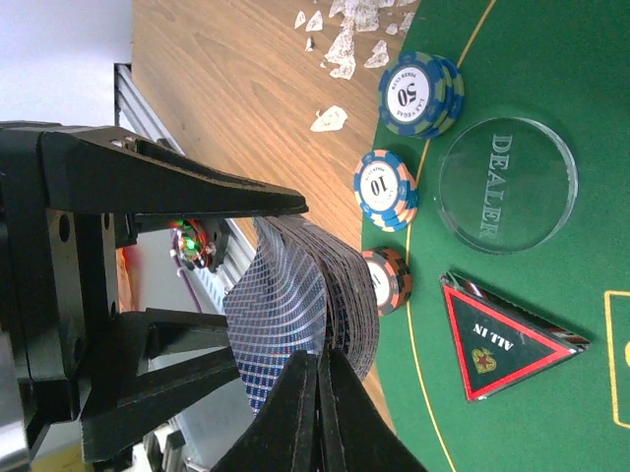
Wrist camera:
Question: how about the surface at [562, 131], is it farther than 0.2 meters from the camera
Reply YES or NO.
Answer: NO.

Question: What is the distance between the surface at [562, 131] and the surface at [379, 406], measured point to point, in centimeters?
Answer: 20.6 centimeters.

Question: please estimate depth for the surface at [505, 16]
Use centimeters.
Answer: 15.9 centimeters.

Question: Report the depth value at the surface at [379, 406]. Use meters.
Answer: 0.268 meters.

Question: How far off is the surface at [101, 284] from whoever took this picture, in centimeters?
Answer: 15.0 centimeters.

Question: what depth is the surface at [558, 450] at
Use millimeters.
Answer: 174 millimeters.

